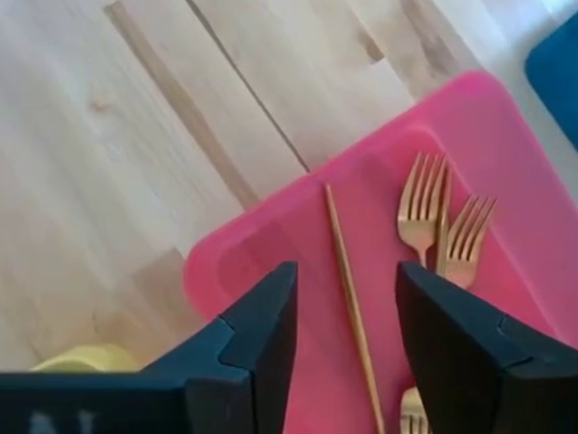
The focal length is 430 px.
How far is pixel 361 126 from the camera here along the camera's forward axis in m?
0.270

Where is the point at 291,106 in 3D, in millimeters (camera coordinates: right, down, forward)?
(2, -68, 265)

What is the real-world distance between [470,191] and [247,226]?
0.144 meters

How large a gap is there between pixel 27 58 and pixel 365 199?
209 millimetres

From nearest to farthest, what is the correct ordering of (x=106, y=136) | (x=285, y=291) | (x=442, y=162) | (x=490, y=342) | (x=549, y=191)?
1. (x=490, y=342)
2. (x=285, y=291)
3. (x=549, y=191)
4. (x=106, y=136)
5. (x=442, y=162)

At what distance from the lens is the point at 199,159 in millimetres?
254

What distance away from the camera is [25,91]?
243 mm

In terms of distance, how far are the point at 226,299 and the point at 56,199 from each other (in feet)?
0.354

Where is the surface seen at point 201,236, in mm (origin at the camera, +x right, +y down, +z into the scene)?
(-50, 11, 251)

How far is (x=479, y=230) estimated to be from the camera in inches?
10.47

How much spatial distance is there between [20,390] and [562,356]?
0.218 ft

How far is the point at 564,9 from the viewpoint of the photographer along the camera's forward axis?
300 millimetres

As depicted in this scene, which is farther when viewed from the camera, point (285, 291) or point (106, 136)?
point (106, 136)

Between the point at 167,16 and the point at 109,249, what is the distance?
0.460ft

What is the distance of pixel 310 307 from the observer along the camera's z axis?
0.257m

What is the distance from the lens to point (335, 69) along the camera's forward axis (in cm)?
27.0

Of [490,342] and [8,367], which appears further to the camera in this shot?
[8,367]

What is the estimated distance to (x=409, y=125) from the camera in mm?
274

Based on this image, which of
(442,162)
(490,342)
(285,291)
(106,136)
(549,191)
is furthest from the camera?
(442,162)

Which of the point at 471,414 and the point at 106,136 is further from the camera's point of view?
the point at 106,136

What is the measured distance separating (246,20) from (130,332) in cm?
19.5

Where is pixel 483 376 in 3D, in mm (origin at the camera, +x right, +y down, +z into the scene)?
(30, 25, 64)

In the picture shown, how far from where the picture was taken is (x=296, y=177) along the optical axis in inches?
10.30
